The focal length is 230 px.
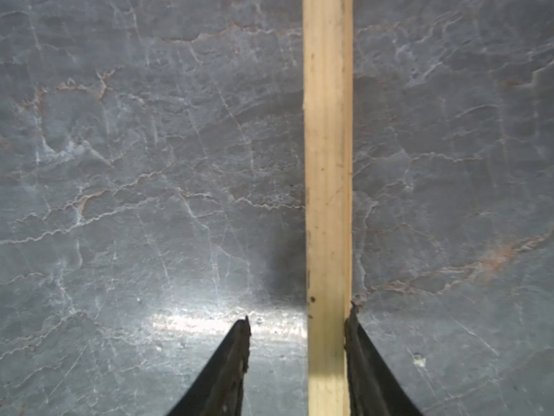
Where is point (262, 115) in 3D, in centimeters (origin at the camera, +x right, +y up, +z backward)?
(-0.6, 3.8, -10.3)

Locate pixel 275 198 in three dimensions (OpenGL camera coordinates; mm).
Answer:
(0, 4, -108)

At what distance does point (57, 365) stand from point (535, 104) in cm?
25.5

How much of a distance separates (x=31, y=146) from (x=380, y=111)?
0.159 metres

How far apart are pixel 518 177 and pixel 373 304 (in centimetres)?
8.4

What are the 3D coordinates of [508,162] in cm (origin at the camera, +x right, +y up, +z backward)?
(10.2, 1.9, -9.5)

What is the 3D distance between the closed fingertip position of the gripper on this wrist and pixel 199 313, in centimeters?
5.0

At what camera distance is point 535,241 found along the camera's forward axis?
98 mm

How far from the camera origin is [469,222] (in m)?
0.100

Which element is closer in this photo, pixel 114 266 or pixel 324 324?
pixel 324 324

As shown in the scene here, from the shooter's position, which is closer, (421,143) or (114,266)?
(421,143)

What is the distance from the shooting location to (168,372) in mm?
127

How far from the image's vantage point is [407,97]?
0.096 meters

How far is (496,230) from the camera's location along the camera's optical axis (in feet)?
0.325

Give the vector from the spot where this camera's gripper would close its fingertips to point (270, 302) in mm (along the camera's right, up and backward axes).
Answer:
(-9, 5, -20)

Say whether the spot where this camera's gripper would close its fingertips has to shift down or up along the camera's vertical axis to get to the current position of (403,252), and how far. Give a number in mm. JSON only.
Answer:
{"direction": "up", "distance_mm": 28}

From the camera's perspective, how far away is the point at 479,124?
9.4 centimetres

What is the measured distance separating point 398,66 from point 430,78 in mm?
15

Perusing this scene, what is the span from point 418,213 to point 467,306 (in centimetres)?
4.9

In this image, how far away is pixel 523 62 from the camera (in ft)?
0.290

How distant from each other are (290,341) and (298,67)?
119mm

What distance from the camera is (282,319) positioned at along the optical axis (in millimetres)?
116

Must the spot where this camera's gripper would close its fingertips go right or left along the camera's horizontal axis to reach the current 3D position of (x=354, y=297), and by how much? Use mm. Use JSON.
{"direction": "right", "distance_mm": 31}

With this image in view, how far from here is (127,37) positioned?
0.344 ft
